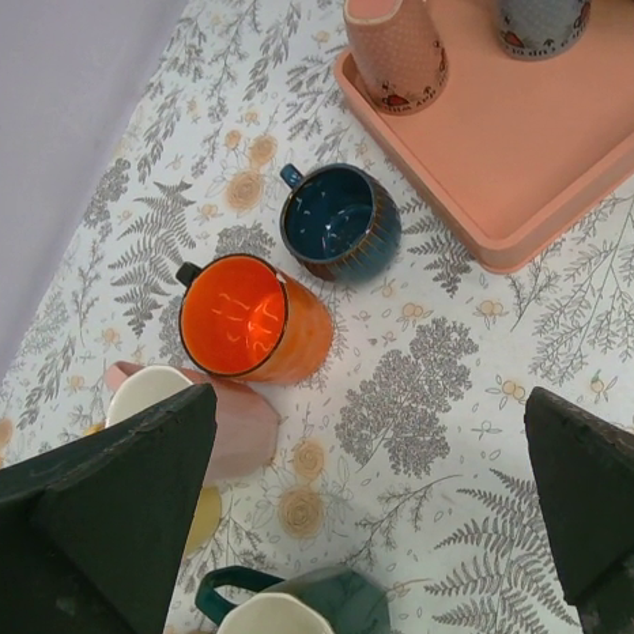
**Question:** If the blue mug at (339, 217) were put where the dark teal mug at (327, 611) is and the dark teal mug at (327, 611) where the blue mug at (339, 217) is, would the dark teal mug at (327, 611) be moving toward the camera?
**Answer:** no

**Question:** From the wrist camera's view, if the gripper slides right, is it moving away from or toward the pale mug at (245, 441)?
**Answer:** away from

